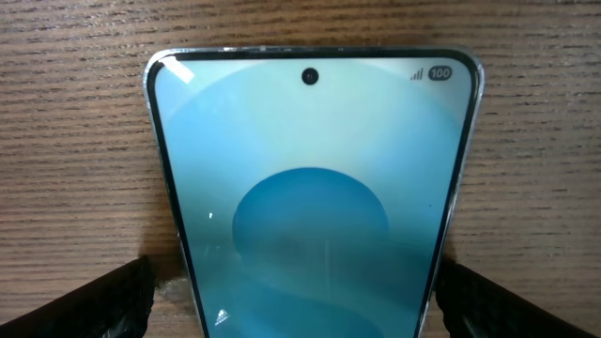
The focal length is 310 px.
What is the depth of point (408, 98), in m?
0.066
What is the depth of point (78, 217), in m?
0.088
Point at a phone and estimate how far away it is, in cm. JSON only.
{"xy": [312, 135], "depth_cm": 6.9}
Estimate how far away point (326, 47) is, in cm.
6.7
